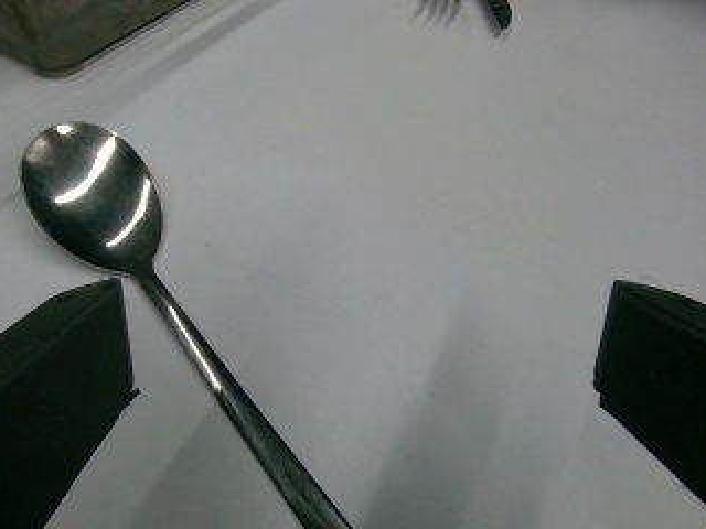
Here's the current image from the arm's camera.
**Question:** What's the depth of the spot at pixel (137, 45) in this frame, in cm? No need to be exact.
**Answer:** Around 20 centimetres.

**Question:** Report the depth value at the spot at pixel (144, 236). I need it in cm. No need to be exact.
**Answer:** 14 centimetres or so.

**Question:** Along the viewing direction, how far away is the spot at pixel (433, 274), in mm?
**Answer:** The depth is 160 millimetres.

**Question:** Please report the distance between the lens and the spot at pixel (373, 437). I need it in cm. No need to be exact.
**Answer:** About 12 centimetres.

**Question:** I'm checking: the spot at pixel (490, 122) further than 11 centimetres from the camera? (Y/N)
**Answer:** Y

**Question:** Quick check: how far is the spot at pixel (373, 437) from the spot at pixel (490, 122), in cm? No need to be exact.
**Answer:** They're about 15 centimetres apart.

